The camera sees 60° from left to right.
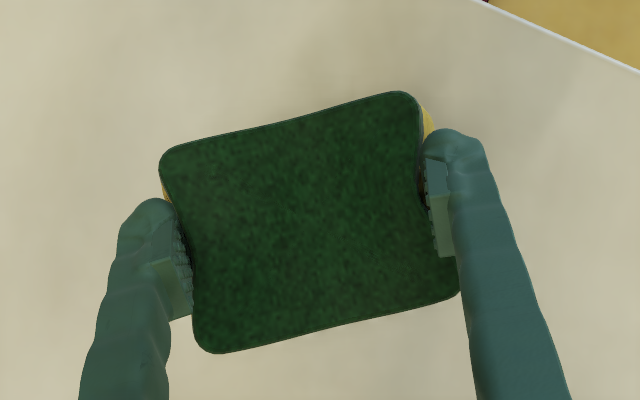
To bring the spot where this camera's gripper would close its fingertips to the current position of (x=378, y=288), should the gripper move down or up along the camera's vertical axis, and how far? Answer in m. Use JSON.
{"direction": "down", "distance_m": 0.026}

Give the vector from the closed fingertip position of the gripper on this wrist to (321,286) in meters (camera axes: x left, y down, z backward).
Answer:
(-0.005, 0.026, 0.004)

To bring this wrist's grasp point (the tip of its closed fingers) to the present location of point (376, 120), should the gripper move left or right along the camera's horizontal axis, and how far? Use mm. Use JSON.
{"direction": "right", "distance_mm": 22}

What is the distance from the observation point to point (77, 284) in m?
0.243

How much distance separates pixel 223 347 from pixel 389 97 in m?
0.089

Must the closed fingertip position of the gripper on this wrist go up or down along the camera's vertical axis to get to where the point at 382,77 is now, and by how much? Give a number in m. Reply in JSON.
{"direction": "up", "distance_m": 0.053}

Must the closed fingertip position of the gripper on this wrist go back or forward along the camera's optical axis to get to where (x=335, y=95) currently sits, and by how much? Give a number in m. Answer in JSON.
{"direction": "forward", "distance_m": 0.063}

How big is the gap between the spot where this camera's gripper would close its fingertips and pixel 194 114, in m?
0.091

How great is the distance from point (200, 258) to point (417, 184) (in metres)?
0.068

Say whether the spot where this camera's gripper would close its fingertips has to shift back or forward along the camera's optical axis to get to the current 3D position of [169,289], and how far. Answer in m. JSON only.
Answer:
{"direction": "back", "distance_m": 0.033}

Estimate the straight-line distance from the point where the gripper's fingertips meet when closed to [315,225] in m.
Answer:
0.009

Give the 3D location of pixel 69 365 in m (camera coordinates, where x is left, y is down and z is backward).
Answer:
(0.111, 0.073, -0.243)

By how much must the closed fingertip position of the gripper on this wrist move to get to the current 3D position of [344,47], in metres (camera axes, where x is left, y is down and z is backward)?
(-0.016, -0.066, -0.062)

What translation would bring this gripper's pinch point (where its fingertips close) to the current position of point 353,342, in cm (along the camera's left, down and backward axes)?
(-1.9, 6.1, -6.3)

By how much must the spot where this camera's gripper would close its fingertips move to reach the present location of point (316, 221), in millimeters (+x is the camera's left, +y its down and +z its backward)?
(-4, 6, 3)

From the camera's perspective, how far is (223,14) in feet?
0.783

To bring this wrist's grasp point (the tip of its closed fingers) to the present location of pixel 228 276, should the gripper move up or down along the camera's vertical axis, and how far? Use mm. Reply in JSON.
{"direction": "down", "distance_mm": 22}

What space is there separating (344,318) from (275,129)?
62 millimetres

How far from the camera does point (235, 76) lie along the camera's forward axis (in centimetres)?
23.8

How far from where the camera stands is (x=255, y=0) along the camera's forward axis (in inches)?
9.36
